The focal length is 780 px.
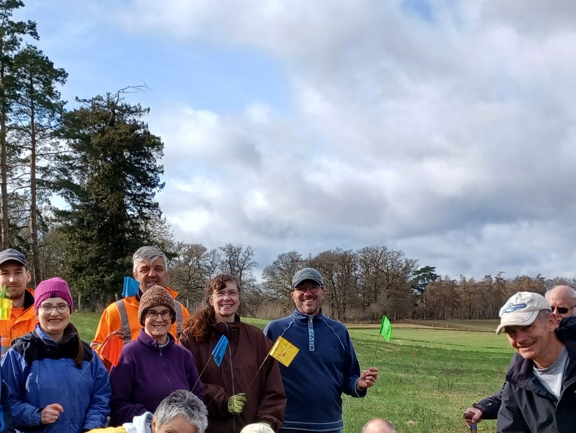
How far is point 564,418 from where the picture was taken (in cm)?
356

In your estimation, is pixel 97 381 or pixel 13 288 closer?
pixel 97 381

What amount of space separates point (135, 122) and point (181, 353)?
29.6 metres

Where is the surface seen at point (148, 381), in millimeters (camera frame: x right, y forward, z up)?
(-836, 4522, -984)

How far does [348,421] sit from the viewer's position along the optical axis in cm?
1361

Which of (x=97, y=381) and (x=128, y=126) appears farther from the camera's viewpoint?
(x=128, y=126)

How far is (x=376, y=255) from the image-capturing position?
239ft

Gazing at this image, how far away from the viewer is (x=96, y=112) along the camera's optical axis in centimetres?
3345

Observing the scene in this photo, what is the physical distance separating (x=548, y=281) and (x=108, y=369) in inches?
2899

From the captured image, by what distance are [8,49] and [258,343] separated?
3175 centimetres

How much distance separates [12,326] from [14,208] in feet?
96.8

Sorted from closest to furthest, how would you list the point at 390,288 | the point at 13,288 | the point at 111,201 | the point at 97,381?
the point at 97,381, the point at 13,288, the point at 111,201, the point at 390,288

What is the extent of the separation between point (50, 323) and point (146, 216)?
2936 centimetres

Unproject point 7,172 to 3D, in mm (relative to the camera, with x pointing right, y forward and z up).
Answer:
(-11799, 32553, 1782)

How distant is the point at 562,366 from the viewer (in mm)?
3621

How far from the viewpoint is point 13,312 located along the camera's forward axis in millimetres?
5052

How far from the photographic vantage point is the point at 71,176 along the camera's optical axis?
109ft

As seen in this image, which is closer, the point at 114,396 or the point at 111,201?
the point at 114,396

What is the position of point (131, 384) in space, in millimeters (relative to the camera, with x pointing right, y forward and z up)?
(-939, 4534, -1008)

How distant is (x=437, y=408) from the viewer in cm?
1586

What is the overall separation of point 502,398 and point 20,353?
266 centimetres

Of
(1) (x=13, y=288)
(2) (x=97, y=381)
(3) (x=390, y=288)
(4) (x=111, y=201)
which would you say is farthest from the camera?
(3) (x=390, y=288)

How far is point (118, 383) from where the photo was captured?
179 inches
